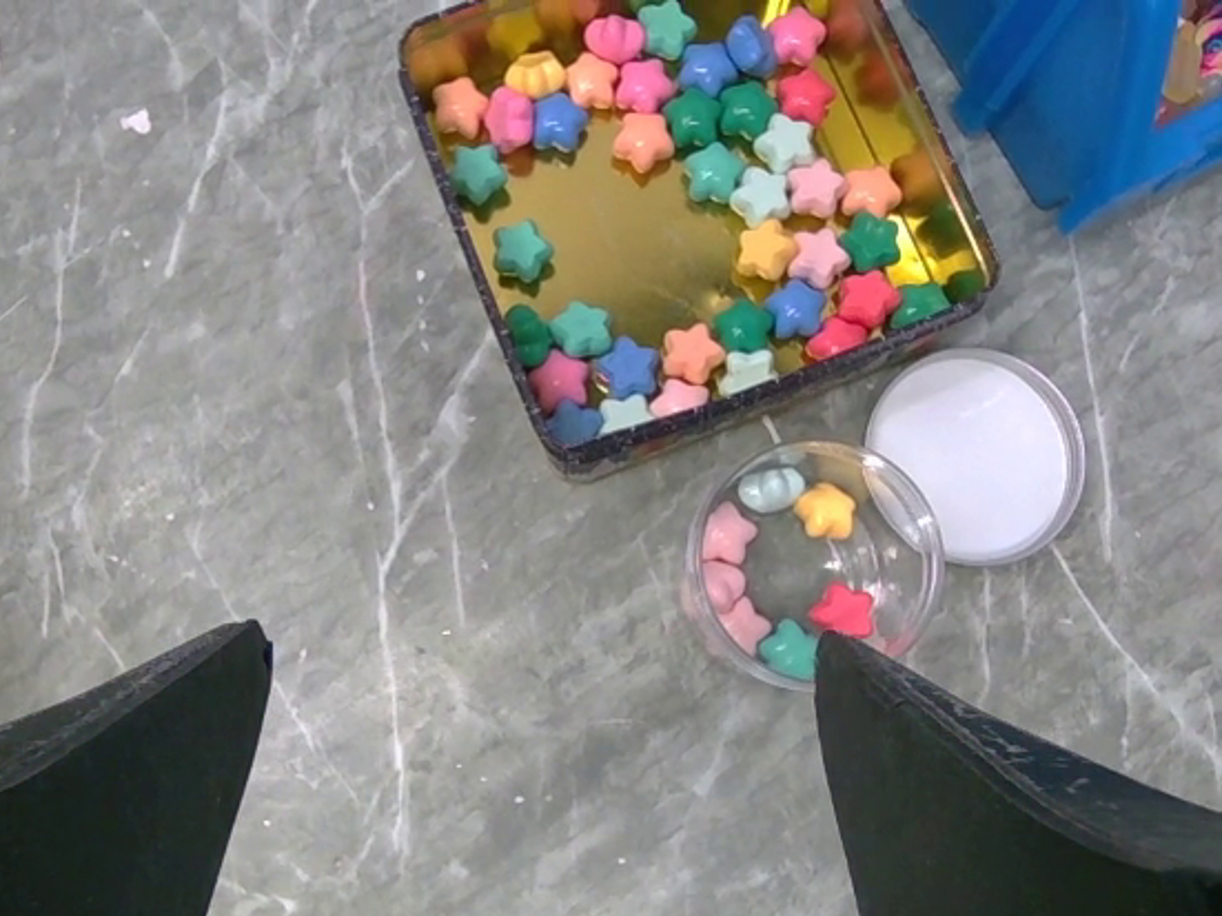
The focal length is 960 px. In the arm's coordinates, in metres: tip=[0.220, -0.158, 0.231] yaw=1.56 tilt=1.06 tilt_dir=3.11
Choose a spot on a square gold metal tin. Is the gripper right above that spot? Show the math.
Square gold metal tin: pixel (639, 245)
Going straight down, the gripper lands at: (545, 684)
Gap right in the picture ≈ 0.035 m
Gap up in the picture ≈ 0.173 m
Picture right, in the arm's axes = (cos(yaw), sin(yaw)) = (cos(1.56), sin(1.56)) = (0.011, 1.000)
Picture up, in the arm's axes = (-sin(yaw), cos(yaw)) = (-1.000, 0.011)
Move = gap right × picture right + gap up × picture up = 0.035 × (0.011, 1.000) + 0.173 × (-1.000, 0.011) = (-0.173, 0.037) m
New position = tip + move = (0.220, -0.158) + (-0.173, 0.037) = (0.047, -0.121) m
Length of the move = √((-0.173)² + 0.037²) = 0.177 m
Lined up (within 0.02 m)? 0.177 ≥ 0.02, so no
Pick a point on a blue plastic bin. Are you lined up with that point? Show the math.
Blue plastic bin: pixel (1058, 60)
Going straight down, the gripper lands at: (545, 684)
Gap right in the picture ≈ 0.176 m
Gap up in the picture ≈ 0.213 m
Picture right, in the arm's axes = (cos(yaw), sin(yaw)) = (cos(1.56), sin(1.56)) = (0.011, 1.000)
Picture up, in the arm's axes = (-sin(yaw), cos(yaw)) = (-1.000, 0.011)
Move = gap right × picture right + gap up × picture up = 0.176 × (0.011, 1.000) + 0.213 × (-1.000, 0.011) = (-0.211, 0.178) m
New position = tip + move = (0.220, -0.158) + (-0.211, 0.178) = (0.009, 0.020) m
Length of the move = √((-0.211)² + 0.178²) = 0.276 m
Lined up (within 0.02 m)? 0.276 ≥ 0.02, so no
